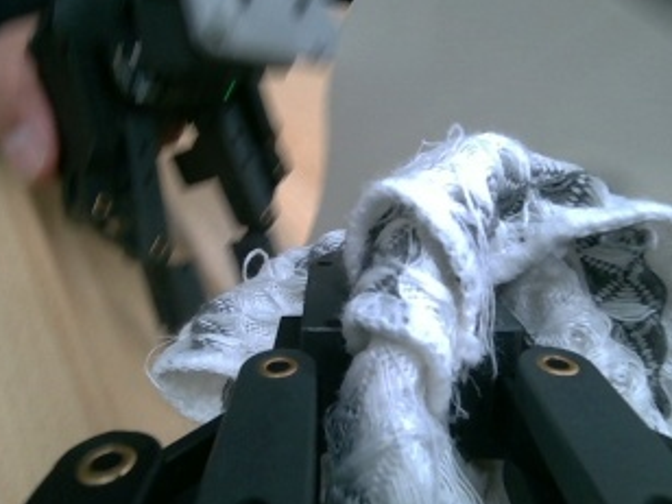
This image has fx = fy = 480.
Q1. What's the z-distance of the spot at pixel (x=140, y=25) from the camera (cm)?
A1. About 13.5 cm.

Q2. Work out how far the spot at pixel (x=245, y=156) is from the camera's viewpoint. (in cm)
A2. About 19.1 cm.

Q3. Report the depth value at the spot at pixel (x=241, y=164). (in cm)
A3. About 19.0 cm.

